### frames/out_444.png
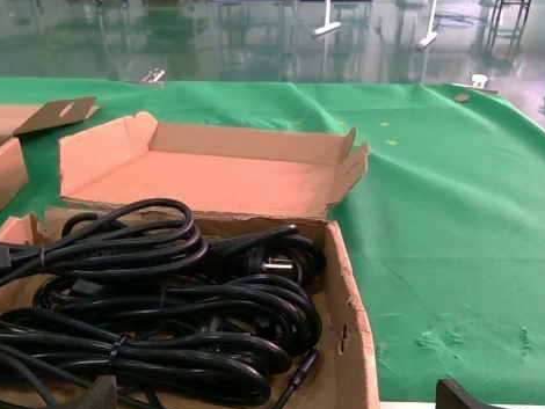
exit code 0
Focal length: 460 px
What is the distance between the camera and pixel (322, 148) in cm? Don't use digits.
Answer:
fifty centimetres
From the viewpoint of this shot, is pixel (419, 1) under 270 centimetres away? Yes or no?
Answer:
no
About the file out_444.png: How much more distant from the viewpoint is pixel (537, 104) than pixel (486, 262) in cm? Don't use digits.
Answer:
two hundred centimetres
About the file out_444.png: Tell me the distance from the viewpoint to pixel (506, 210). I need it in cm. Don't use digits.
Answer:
forty-two centimetres
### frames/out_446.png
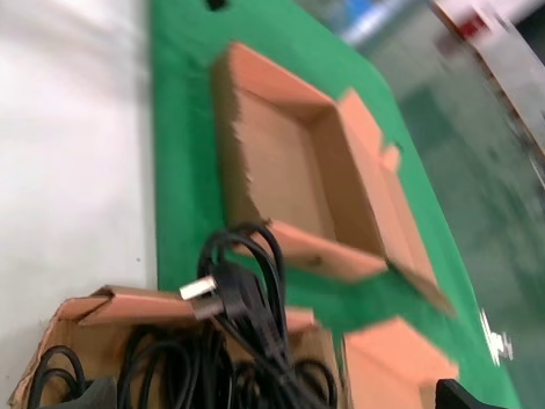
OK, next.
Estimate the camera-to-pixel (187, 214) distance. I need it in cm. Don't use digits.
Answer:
thirty-nine centimetres
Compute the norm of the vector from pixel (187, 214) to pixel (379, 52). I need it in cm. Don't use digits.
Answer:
four hundred thirty-nine centimetres
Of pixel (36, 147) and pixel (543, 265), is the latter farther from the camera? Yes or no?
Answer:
yes
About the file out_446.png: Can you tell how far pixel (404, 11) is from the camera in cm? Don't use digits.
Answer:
five hundred eighty-three centimetres
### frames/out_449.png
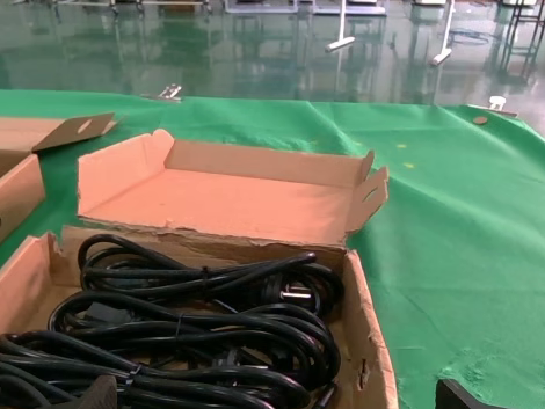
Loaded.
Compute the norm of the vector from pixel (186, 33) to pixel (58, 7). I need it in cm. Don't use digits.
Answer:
two hundred seven centimetres
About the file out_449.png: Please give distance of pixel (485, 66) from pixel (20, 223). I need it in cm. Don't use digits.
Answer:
three hundred thirty-three centimetres
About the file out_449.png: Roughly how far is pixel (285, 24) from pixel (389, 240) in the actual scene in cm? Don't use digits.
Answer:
four hundred six centimetres
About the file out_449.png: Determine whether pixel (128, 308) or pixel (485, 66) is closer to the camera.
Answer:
pixel (128, 308)
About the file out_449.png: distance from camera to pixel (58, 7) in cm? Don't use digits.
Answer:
five hundred two centimetres
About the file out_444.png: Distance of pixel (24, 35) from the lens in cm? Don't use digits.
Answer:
three hundred seventy centimetres
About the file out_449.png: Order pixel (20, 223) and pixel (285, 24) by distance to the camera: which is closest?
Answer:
pixel (20, 223)
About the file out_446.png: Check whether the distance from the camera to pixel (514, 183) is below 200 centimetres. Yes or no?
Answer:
no
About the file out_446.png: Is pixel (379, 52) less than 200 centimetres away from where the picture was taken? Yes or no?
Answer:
no
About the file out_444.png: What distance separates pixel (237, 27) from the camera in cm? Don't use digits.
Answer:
three hundred sixty-eight centimetres
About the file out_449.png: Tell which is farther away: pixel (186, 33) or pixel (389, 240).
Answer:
pixel (186, 33)
